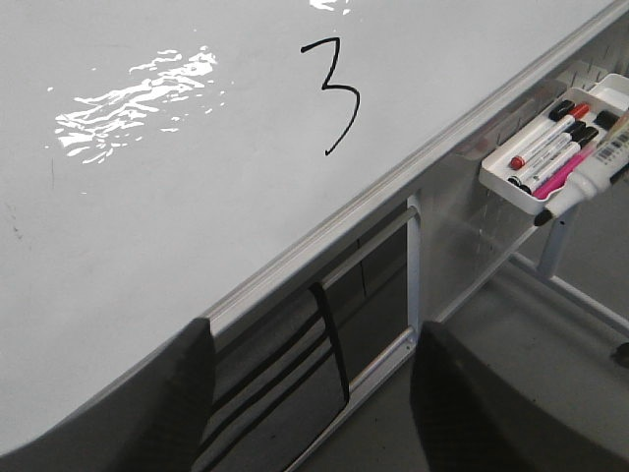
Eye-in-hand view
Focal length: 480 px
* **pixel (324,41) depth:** 13.8 inches
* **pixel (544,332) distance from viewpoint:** 45.8 inches
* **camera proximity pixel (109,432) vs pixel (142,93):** pixel (109,432)
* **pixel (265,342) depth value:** 17.5 inches
